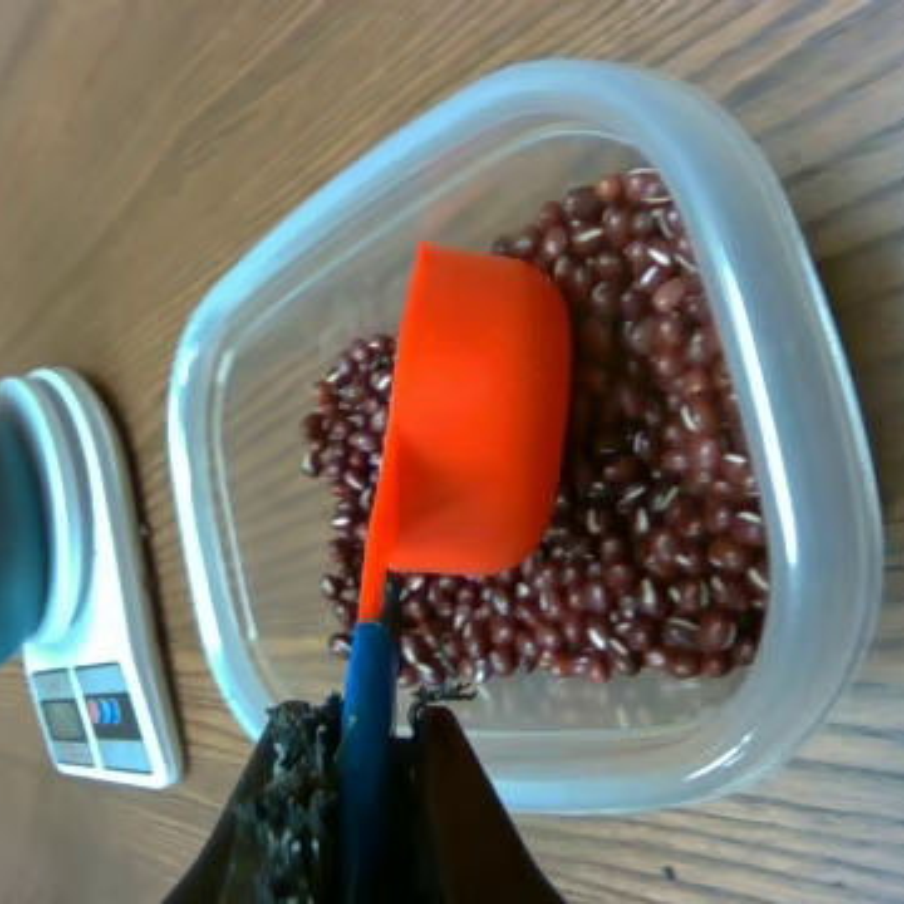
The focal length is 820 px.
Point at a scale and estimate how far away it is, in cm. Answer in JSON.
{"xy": [94, 666], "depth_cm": 40.8}
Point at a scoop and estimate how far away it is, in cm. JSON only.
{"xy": [480, 390], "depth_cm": 13.8}
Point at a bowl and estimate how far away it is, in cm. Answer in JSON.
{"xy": [646, 742], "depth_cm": 12.1}
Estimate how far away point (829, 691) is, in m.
0.10
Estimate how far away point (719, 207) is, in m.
0.10
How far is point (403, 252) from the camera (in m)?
0.17
